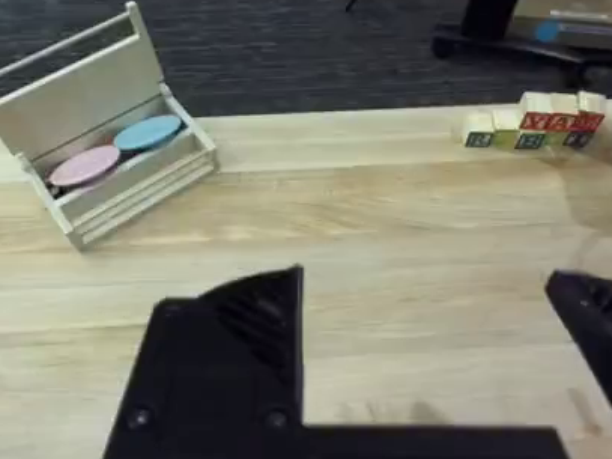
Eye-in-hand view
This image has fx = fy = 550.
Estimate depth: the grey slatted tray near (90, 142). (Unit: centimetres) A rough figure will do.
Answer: 64 centimetres
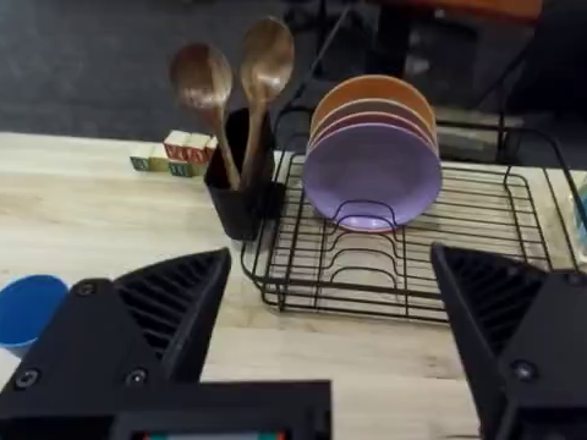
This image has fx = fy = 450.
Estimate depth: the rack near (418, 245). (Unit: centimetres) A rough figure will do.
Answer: 61 centimetres
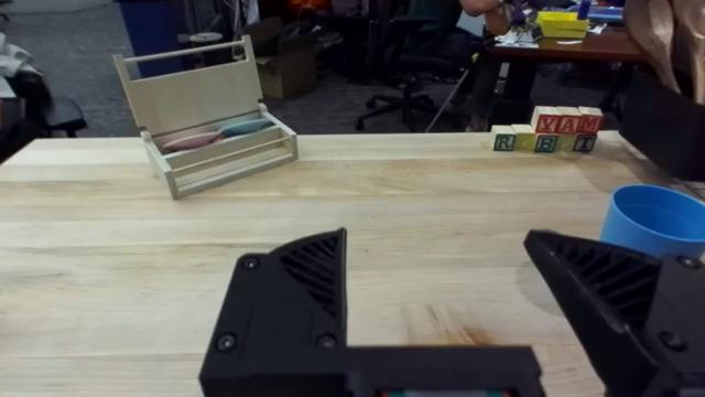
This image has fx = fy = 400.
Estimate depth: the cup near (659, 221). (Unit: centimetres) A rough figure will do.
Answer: 35 centimetres
